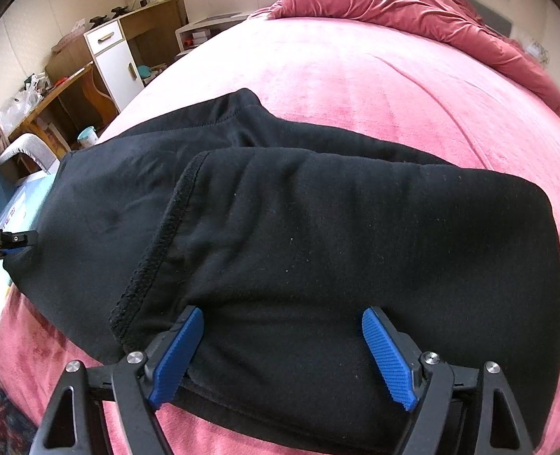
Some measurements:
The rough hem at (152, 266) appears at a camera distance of 0.113m.
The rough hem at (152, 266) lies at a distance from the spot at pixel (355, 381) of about 0.116m.
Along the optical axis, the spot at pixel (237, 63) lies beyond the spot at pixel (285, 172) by 0.229m.
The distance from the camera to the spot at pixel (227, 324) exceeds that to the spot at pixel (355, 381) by 0.020m.
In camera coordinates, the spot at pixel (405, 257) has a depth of 0.110m.
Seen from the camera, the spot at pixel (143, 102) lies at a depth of 0.329m.
